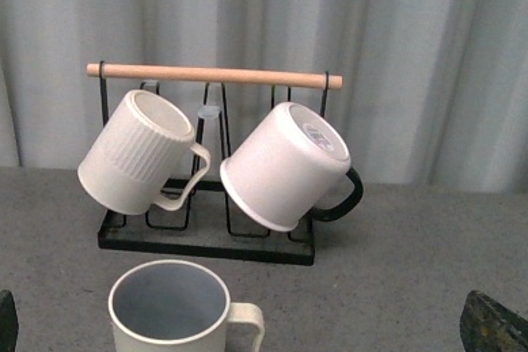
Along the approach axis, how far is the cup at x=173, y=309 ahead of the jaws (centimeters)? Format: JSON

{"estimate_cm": 24}

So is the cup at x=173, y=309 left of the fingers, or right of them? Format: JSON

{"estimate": "left"}

